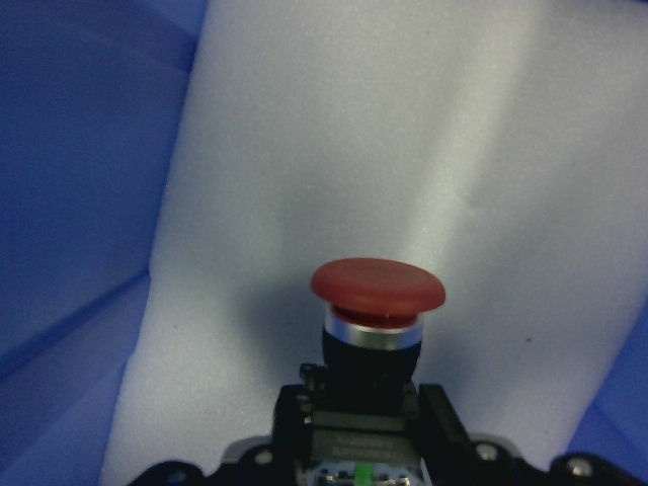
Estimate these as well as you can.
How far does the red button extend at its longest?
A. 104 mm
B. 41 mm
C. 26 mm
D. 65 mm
B

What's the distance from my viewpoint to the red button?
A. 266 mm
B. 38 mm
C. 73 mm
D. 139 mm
D

